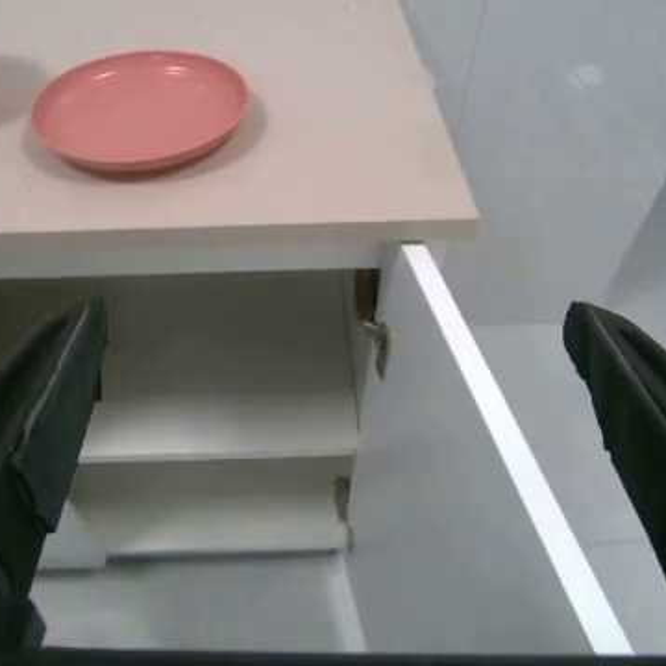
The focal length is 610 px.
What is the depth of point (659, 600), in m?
0.97
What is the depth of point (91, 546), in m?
0.92
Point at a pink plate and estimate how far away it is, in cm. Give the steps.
Location: (135, 111)
Endpoints: (32, 111), (246, 111)
Span in the image = 246 - 32 = 214 px
True span: about 16.8 cm
Distance = focal length * true span / span in the image = 610 * 16.8 / 214 = 47.9 cm
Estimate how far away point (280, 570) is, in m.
0.98
